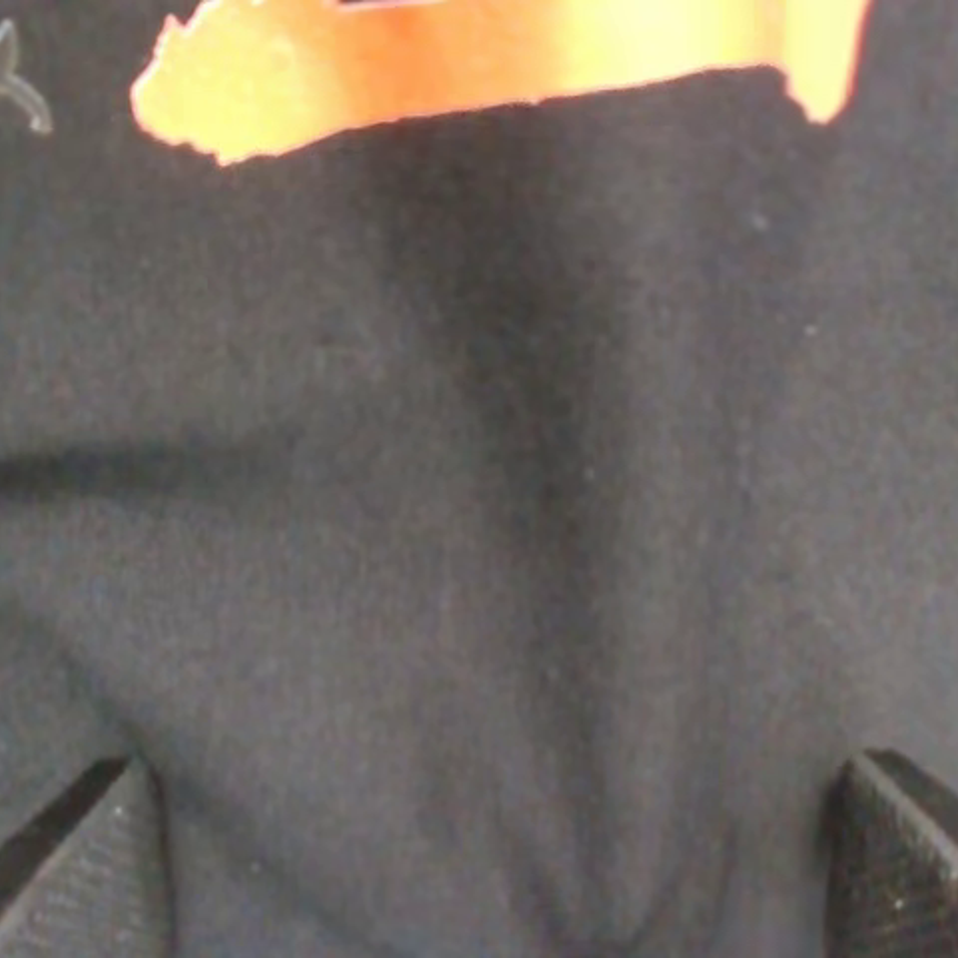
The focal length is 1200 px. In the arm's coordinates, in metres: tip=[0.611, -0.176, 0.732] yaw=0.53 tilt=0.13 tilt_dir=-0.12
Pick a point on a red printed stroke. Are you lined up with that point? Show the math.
Red printed stroke: at (499, 62)
Going straight down, the gripper lands at: (500, 791)
Offset right in the image ≈ -0.001 m
Offset up in the image ≈ 0.068 m
Image right, in the arm's axes = (cos(yaw), sin(yaw)) = (cos(0.53), sin(0.53)) = (0.863, 0.506)
Image up, in the arm's axes = (-sin(yaw), cos(yaw)) = (-0.506, 0.863)
Move = offset right × image right + offset up × image up = -0.001 × (0.863, 0.506) + 0.068 × (-0.506, 0.863) = (-0.035, 0.058) m
Goal = tip + move = (0.611, -0.176) + (-0.035, 0.058) = (0.576, -0.118) m
Distance to move = √((-0.035)² + 0.058²) = 0.068 m
Lined up (within 0.02 m)? 0.068 ≥ 0.02, so no
